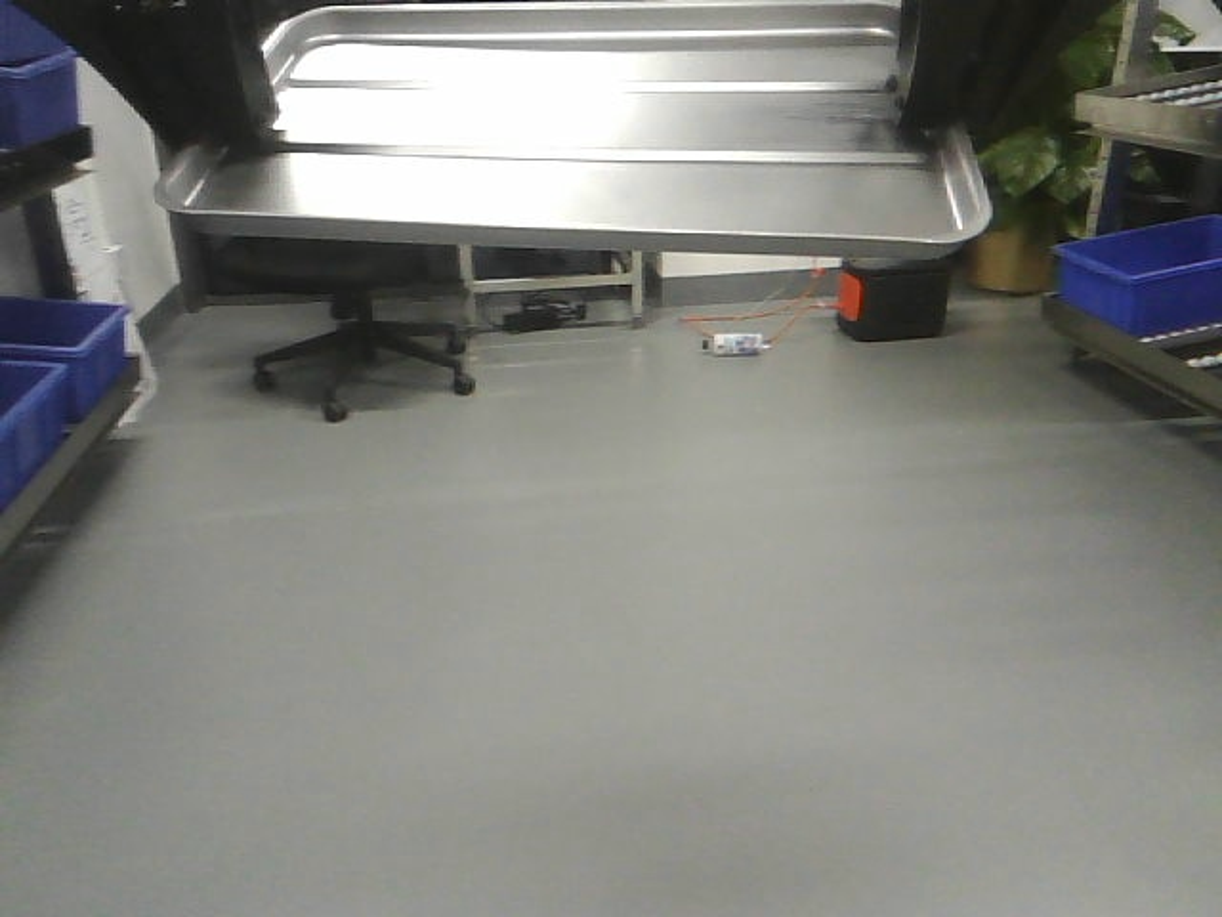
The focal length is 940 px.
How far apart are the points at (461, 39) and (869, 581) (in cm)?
155.3
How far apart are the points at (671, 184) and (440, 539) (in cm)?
172.6
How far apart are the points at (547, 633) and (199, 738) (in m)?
0.565
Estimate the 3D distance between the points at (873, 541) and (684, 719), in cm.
66.7
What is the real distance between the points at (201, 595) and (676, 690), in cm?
93.1
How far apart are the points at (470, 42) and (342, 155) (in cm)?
9.3
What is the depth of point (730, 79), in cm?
33.0
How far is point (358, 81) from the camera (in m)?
0.338
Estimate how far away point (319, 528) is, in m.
1.984
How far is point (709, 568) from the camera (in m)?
1.835
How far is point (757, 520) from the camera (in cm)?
193.6
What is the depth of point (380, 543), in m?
1.947
